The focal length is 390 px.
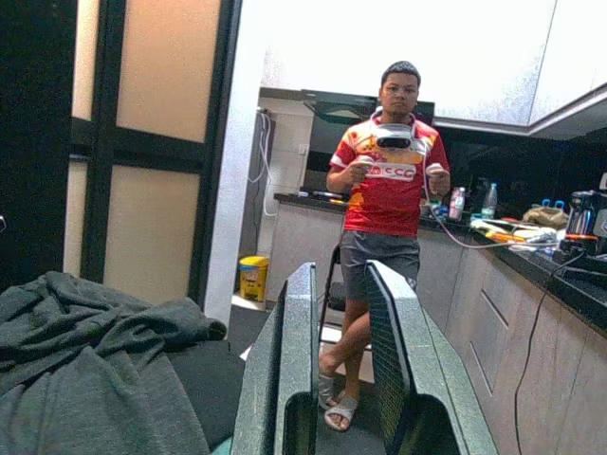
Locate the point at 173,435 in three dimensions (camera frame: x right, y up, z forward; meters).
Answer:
(-0.070, -0.112, 0.203)

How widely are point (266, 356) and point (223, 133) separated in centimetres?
110.7

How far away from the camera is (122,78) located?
83.7 centimetres

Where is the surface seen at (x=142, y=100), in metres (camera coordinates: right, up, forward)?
(-0.373, 0.284, 0.885)

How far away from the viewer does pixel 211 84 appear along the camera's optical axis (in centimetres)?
105.7

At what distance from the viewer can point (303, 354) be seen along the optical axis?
0.075m

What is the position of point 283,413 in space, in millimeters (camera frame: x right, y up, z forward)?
(-4, -33, 67)

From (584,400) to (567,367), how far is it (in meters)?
0.096

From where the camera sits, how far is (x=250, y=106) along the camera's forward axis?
4.070 ft

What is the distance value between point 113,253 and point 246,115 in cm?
59.3

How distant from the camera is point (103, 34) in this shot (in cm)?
78.6

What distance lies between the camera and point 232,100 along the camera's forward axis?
1143 millimetres

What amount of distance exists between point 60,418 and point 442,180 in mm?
1393

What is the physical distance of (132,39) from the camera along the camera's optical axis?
0.837 metres

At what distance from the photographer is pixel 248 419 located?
0.068m

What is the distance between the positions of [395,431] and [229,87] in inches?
44.69

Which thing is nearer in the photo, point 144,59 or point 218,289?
point 144,59

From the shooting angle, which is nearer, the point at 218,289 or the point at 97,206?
the point at 97,206

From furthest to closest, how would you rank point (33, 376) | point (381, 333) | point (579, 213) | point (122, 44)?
point (579, 213) → point (122, 44) → point (33, 376) → point (381, 333)

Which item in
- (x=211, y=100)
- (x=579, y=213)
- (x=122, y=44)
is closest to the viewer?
(x=122, y=44)

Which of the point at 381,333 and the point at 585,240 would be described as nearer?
the point at 381,333

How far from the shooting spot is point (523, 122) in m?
2.068

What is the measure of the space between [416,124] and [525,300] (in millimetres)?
788
